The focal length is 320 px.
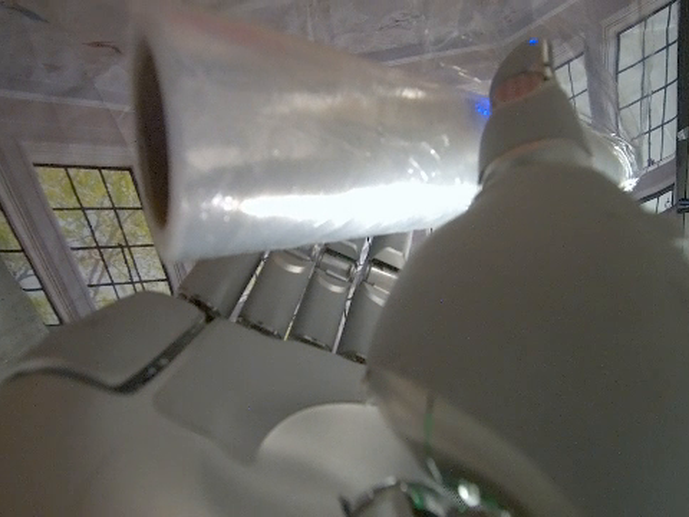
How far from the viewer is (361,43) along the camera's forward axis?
0.64 metres

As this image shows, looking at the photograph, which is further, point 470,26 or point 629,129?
point 629,129

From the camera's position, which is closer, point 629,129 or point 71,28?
point 71,28

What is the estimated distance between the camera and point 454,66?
0.69 metres

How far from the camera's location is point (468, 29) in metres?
0.69

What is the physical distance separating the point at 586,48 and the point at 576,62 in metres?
0.04

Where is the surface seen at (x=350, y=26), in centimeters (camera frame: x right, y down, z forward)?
(1.0, -41.1, 63.0)

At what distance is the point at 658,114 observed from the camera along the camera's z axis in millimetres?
857

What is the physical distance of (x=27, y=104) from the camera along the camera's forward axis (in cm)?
52.7

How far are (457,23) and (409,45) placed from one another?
0.375 feet

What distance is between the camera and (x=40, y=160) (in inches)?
21.57

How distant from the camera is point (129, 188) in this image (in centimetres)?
58.7

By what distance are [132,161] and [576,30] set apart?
3.227 feet

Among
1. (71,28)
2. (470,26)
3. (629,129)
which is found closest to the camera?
(71,28)

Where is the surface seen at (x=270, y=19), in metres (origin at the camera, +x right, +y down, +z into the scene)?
(-0.139, -0.410, 0.600)

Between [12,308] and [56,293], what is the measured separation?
0.22 meters

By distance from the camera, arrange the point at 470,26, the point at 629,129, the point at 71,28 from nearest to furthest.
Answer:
the point at 71,28 < the point at 470,26 < the point at 629,129

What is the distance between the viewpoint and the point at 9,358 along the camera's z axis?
0.66 metres

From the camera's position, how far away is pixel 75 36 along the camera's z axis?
528mm

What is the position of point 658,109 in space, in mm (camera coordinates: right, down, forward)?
(776, -340, 855)

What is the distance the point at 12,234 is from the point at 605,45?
51.80 inches

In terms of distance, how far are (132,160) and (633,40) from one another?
1138 mm

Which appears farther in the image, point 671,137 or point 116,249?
point 671,137
